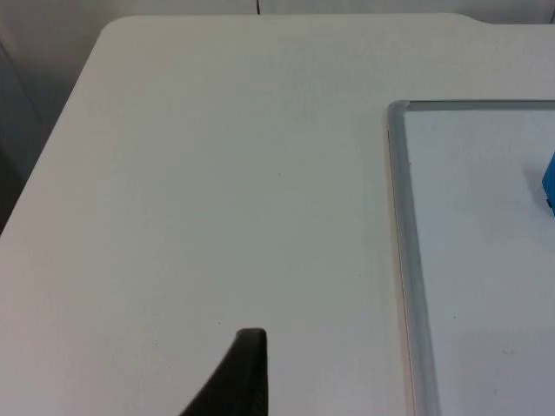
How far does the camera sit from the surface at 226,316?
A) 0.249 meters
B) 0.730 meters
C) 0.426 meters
C
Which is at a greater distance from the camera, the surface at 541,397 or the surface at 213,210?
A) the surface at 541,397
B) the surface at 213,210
B
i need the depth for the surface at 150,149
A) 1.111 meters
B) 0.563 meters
B
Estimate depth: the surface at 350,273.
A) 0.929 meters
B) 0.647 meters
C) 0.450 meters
C
